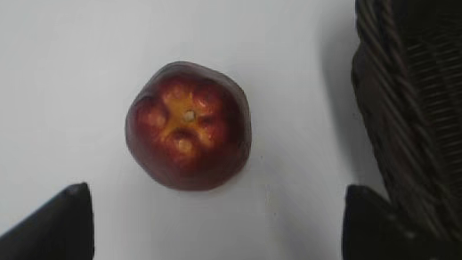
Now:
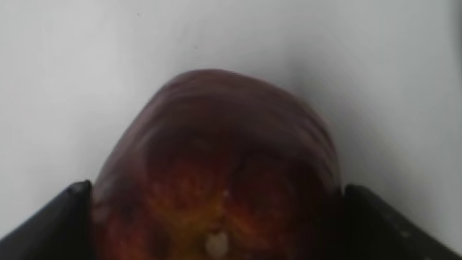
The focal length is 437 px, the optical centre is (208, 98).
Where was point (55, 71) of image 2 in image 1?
[73, 67]
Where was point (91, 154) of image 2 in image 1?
[90, 120]
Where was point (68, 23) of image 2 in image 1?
[84, 39]
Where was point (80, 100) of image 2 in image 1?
[87, 86]
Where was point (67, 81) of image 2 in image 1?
[79, 74]
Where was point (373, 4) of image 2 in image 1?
[268, 40]
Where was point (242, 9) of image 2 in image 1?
[191, 38]
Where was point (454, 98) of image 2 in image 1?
[317, 99]
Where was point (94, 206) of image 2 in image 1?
on the gripper
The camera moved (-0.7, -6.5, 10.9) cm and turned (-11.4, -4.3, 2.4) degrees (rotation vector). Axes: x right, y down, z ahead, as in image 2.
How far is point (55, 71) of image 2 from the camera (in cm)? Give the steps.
Same point in image 1: (73, 67)
Lens distortion: small
Without the rotation = (73, 67) rotated by (11.4, 4.3, -2.4) degrees = (101, -16)
Shift in y = -16 − 71 = -87 px
Pixels from centre = -16 − 98 = -114 px
Depth = (focal length × move down − pixels from centre × move ahead) / shift = (437 × (-6.5) − (-114) × 10.9) / (-87) = (-2840.5 − (-1242.6)) / (-87) = -1597.9 / (-87) = 18.4 cm
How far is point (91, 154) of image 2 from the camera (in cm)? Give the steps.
Same point in image 1: (90, 120)
Lens distortion: small
Without the rotation = (90, 120) rotated by (11.4, 4.3, -2.4) degrees = (123, 37)
Shift in y = 37 − 154 = -117 px
Pixels from centre = 37 − 98 = -61 px
Depth = (focal length × move down − pixels from centre × move ahead) / shift = (437 × (-6.5) − (-61) × 10.9) / (-117) = (-2840.5 − (-664.9)) / (-117) = -2175.6 / (-117) = 18.6 cm
